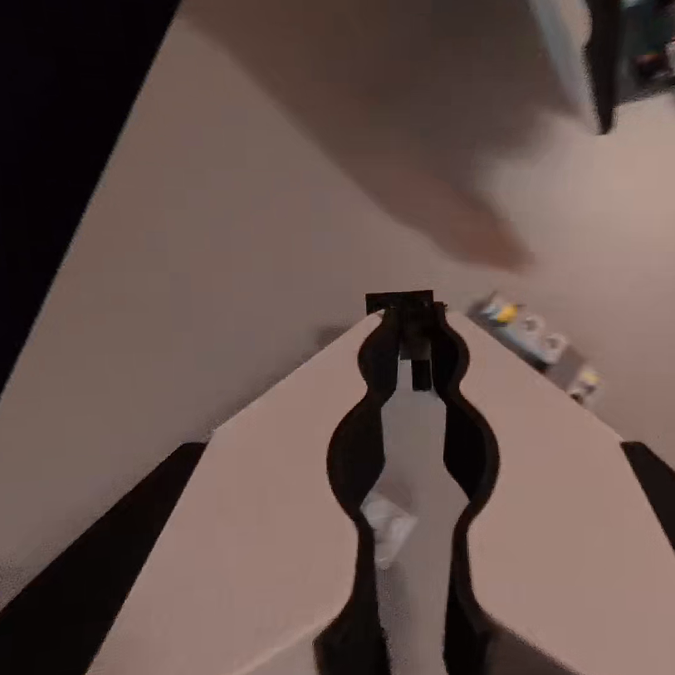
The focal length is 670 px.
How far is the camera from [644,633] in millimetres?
64

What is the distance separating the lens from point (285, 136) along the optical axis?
0.606 ft

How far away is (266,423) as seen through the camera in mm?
99

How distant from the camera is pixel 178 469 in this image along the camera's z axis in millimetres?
92

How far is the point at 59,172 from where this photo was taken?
0.321 metres

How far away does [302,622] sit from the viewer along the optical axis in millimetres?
68

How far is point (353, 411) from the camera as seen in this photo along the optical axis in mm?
100
